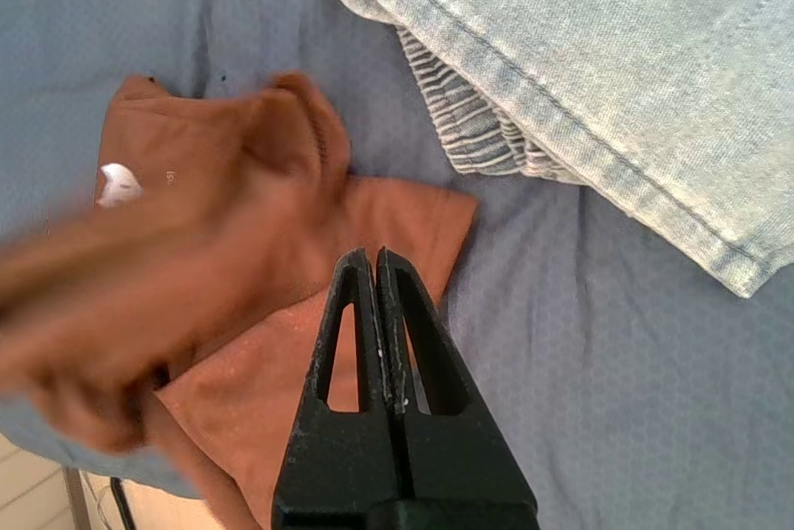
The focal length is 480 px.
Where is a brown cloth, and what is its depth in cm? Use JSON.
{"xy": [173, 283], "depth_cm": 26.0}
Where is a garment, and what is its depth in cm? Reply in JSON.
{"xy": [645, 87], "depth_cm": 18.5}
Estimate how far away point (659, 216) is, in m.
0.211
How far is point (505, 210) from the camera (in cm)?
26.1
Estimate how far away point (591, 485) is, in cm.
27.2
